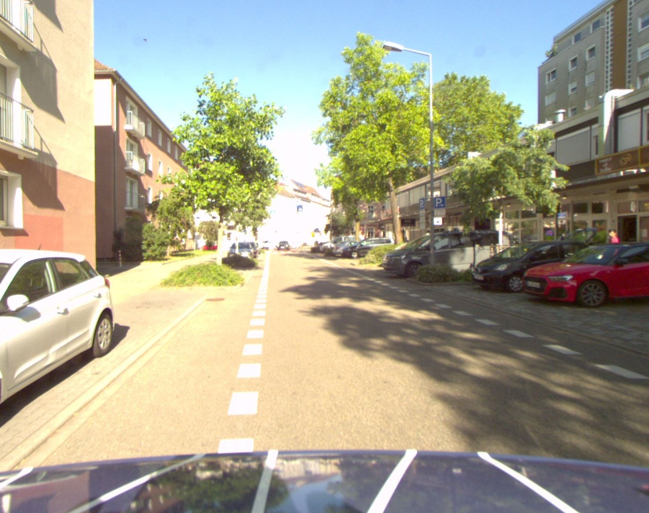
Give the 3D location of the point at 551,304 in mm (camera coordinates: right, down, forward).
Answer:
(5065, 1086, 10152)

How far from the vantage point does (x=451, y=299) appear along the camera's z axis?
1237cm

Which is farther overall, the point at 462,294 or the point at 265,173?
the point at 265,173

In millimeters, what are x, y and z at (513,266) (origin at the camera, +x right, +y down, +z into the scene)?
(5266, 274, 12481)

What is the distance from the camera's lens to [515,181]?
625 inches

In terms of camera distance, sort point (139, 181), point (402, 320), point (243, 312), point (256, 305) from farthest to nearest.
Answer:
point (139, 181)
point (256, 305)
point (243, 312)
point (402, 320)

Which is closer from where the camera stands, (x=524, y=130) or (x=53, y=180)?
(x=53, y=180)

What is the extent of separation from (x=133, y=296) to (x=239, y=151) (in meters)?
6.55

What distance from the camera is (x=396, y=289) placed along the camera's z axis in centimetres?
1449

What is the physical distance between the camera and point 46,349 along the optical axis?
12.6 feet

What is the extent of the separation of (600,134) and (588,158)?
1.13 metres

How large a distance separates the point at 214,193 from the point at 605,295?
1113 centimetres

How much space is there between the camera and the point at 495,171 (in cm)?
1547

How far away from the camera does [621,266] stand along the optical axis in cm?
1002

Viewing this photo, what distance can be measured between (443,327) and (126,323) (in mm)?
6305

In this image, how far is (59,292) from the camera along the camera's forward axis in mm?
4568

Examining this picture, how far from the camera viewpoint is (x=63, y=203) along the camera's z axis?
11861mm

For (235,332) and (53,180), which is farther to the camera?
(53,180)

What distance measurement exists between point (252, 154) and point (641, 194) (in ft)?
50.7

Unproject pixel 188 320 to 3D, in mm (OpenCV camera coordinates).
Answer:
(-3080, 1416, 8833)

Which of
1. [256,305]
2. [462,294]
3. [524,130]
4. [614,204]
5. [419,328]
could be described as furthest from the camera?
[614,204]

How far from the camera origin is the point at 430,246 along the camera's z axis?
1549 centimetres

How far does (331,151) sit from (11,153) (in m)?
20.6
